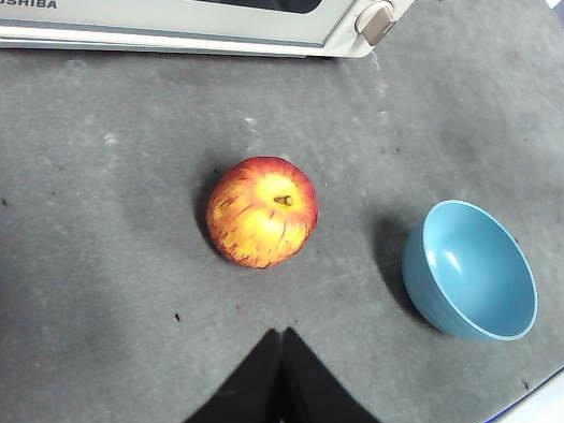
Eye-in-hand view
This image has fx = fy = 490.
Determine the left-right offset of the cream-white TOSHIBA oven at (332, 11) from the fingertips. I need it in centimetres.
4.3 cm to the right
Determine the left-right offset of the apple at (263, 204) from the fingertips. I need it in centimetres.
1.3 cm to the left
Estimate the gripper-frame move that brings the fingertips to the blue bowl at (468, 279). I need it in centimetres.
17.1 cm to the right, 13.5 cm down, 29.9 cm forward
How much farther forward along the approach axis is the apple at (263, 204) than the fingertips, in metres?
0.187 m
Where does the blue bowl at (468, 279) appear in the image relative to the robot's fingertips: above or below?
above
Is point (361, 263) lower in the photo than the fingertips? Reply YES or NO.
NO
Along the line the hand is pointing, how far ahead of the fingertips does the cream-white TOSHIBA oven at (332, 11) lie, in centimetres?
35.9 cm
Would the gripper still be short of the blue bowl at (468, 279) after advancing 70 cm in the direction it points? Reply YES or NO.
NO
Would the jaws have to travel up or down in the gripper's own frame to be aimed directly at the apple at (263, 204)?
down
